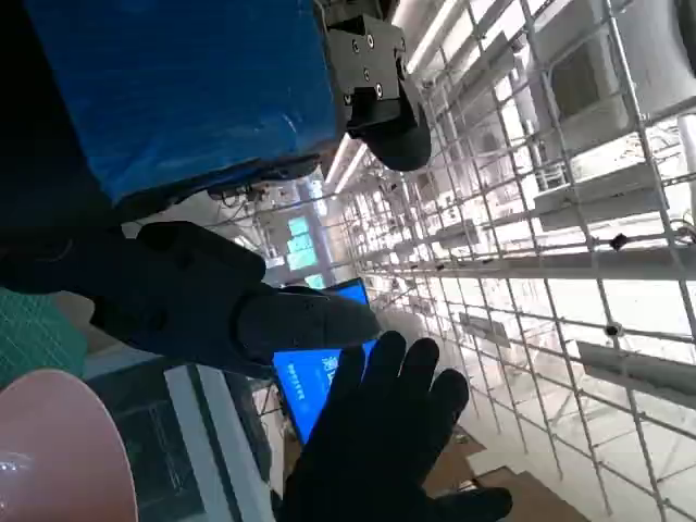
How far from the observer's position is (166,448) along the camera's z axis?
1382mm

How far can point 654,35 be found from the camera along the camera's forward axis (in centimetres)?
228.4

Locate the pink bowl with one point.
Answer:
(54, 446)

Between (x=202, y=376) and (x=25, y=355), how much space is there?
2.336 feet

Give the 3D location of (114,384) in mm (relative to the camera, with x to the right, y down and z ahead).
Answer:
(-753, 392, 1374)

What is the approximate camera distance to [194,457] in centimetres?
109.0

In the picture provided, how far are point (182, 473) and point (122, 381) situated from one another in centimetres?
36.1

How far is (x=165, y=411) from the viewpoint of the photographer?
138.9cm

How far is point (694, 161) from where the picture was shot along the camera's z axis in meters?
2.243

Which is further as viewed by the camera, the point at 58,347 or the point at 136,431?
the point at 136,431

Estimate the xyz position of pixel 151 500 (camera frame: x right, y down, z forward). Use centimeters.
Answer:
(-62.7, 76.3, 135.9)

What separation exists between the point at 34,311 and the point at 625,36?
3052 mm

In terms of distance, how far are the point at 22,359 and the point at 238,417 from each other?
2.656 feet

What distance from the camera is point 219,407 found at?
110.8 cm

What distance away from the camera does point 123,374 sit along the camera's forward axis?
1376 millimetres

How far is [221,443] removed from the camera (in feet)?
3.610
